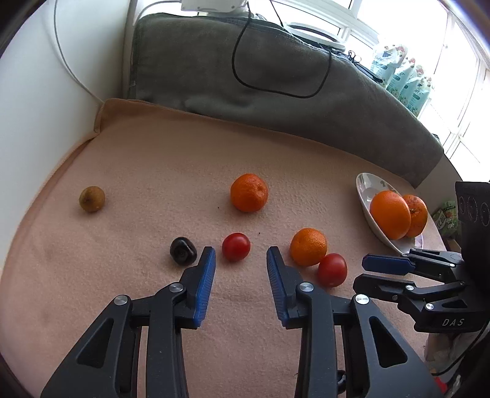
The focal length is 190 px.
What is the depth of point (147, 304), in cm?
6.9
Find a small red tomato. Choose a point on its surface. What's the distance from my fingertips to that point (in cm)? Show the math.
Where the fingertips would meet: at (241, 252), depth ≈ 13.1 cm
Small red tomato: at (235, 246), depth ≈ 15.6 cm
Ahead = object depth − fingertip depth = 15.6 − 13.1 = 2.5 cm
Right of the fingertips ≈ -0.4 cm
Down from the fingertips ≈ 0.1 cm
Distance = √(ahead² + right² + down²) = √(2.5² + (-0.4)² + 0.1²) = 2.5 cm
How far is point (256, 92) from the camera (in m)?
0.276
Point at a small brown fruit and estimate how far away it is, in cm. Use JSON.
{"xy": [92, 199], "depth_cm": 14.3}
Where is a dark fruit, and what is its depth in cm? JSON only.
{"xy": [182, 250], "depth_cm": 14.0}
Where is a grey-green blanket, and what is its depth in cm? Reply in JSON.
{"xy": [275, 70], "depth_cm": 24.2}
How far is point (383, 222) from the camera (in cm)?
20.7
